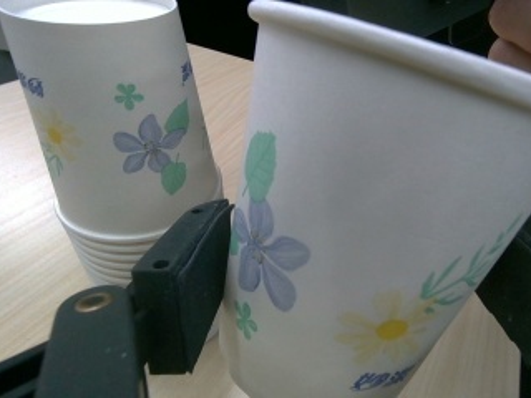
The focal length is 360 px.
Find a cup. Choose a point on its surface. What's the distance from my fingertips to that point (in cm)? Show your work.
Where the fingertips would meet: pixel (344, 223), depth ≈ 11.4 cm
Cup: pixel (100, 53), depth ≈ 10.7 cm
Ahead = object depth - fingertip depth = 10.7 - 11.4 = -0.7 cm
Right of the fingertips ≈ -7.4 cm
Down from the fingertips ≈ -5.1 cm
Distance = √(ahead² + right² + down²) = √((-0.7)² + (-7.4)² + (-5.1)²) = 9.0 cm
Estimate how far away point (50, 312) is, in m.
0.22
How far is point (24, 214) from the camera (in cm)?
28.0
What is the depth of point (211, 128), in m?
0.41
